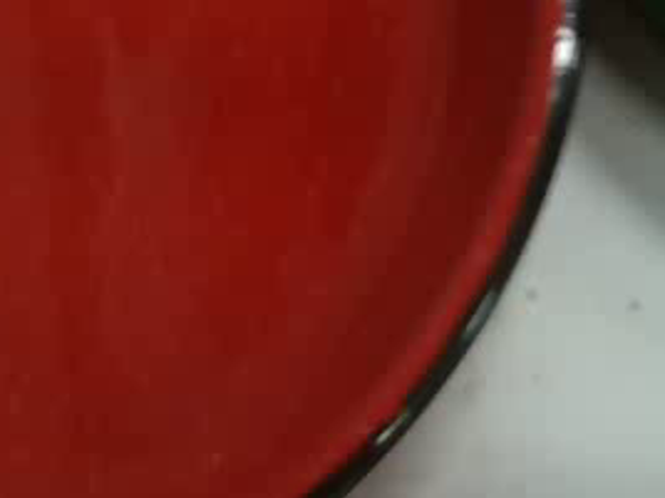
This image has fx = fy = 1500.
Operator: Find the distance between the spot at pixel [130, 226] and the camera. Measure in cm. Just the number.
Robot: 28.0
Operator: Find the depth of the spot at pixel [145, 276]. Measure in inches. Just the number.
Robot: 10.9
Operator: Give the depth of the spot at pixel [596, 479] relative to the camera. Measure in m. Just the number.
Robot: 0.256
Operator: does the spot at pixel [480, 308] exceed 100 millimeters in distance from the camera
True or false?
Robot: true
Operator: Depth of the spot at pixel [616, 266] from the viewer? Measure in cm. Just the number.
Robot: 26.8
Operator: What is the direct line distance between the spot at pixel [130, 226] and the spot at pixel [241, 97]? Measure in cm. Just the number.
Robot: 3.1
